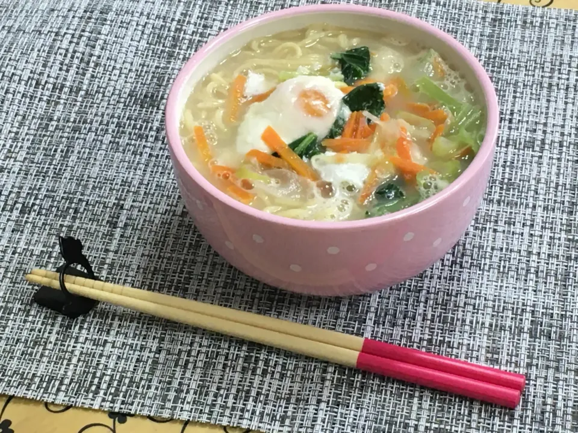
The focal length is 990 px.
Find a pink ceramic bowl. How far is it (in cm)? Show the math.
Position in the image: (332, 240)
Edges: (173, 161), (479, 199)
Apparent span = √((479 − 173)² + (199 − 161)²) = 308 px
Actual span ≈ 13.3 cm
Distance = focal length × actual span / apparent span = 990 × 13.3 / 308 = 42.8 cm
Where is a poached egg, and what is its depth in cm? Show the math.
Position in the image: (291, 112)
Edges: (236, 139), (339, 90)
Apparent span = √((339 − 236)² + (139 − 90)²) = 114 px
Actual span ≈ 5.3 cm
Distance = focal length × actual span / apparent span = 990 × 5.3 / 114 = 46.0 cm
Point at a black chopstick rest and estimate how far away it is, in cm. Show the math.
Position in the image: (63, 294)
Edges: (62, 314), (75, 239)
Apparent span = √((75 − 62)² + (314 − 239)²) = 76 px
Actual span ≈ 3.6 cm
Distance = focal length × actual span / apparent span = 990 × 3.6 / 76 = 46.9 cm
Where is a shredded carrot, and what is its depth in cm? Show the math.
Position in the image: (288, 154)
Edges: (263, 131), (318, 180)
Apparent span = √((318 − 263)² + (180 − 131)²) = 74 px
Actual span ≈ 3.3 cm
Distance = focal length × actual span / apparent span = 990 × 3.3 / 74 = 44.1 cm
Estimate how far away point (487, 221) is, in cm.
49.7
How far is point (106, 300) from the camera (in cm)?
46.4
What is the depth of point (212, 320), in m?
0.453
